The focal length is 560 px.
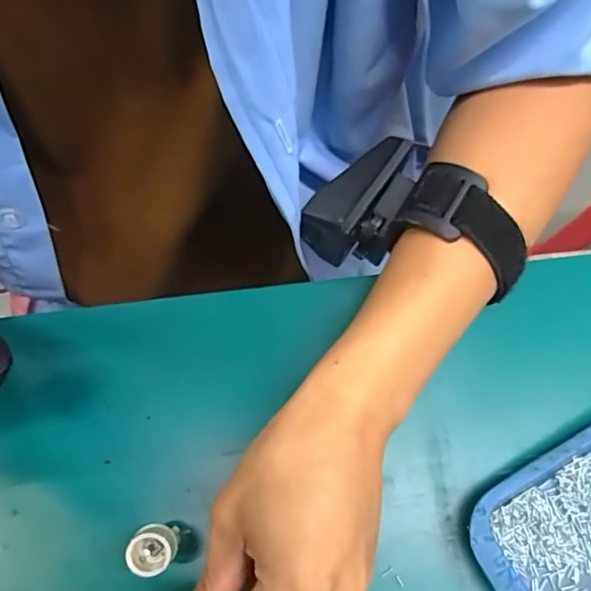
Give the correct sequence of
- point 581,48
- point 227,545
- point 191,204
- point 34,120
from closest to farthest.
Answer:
1. point 227,545
2. point 581,48
3. point 34,120
4. point 191,204

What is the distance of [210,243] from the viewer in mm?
376

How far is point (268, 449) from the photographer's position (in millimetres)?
219

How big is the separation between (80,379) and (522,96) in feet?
0.835

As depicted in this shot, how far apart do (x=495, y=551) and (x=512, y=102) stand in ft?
0.673

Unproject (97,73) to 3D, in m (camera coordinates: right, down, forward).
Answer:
(-0.084, -0.092, 0.276)

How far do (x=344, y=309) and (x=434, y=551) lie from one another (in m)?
0.141

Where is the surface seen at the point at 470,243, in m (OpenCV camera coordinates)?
(0.078, -0.022, 0.249)

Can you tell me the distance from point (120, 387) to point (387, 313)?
0.155 metres

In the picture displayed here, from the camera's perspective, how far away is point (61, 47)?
26.2 cm

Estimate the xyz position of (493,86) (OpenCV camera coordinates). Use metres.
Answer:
(0.093, -0.094, 0.273)

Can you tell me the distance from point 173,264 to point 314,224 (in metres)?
0.139

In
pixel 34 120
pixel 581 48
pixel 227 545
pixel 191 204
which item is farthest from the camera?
pixel 191 204

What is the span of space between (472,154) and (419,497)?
169 mm

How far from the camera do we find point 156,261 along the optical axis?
38.6 centimetres

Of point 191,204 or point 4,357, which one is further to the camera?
point 191,204

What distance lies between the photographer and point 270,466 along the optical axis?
0.213 meters

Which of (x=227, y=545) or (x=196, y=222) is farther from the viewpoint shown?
(x=196, y=222)

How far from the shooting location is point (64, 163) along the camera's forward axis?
1.049 feet

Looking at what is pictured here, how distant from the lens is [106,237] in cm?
36.7

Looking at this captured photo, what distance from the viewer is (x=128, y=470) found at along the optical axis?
293mm

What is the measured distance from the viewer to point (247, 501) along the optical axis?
21.0 cm

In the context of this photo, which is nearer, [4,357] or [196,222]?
[4,357]
